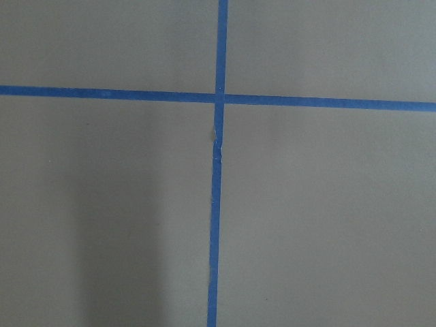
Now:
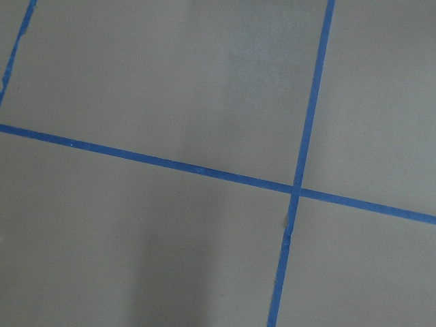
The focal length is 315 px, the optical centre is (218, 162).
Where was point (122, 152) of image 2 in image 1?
[10, 89]
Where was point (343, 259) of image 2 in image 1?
[279, 163]
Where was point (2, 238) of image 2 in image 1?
out of view
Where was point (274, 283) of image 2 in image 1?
[211, 201]
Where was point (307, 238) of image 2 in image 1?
[239, 148]
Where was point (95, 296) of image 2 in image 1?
[20, 252]
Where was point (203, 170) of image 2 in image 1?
[110, 93]
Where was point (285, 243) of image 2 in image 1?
[215, 158]
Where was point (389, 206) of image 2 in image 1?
[322, 98]
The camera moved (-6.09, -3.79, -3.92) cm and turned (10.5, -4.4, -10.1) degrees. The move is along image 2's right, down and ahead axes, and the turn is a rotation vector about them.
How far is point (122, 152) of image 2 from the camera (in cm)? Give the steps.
In image 1: (10, 89)
Lens distortion: small
Corrected for the turn = (10, 89) rotated by (-10.5, 4.4, 10.1) degrees = (59, 119)
Disparity in x = 59 − 122 = -63 px
Pixels from centre = 59 − 218 = -159 px
Depth = (focal length × move right − pixels from centre × move ahead) ÷ disparity = (315 × (-6.09) − (-159) × (-3.92)) ÷ (-63) = (-1918.35 − 623.28) ÷ (-63) = -2541.63 ÷ (-63) = 40.3 cm
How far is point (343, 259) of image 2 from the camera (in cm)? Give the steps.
In image 1: (279, 163)
Lens distortion: small
Corrected for the turn = (279, 163) rotated by (-10.5, 4.4, 10.1) degrees = (300, 235)
Disparity in x = 300 − 343 = -43 px
Pixels from centre = 300 − 218 = 82 px
Depth = (focal length × move right − pixels from centre × move ahead) ÷ disparity = (315 × (-6.09) − 82 × (-3.92)) ÷ (-43) = (-1918.35 − (-321.44)) ÷ (-43) = -1596.91 ÷ (-43) = 37.1 cm
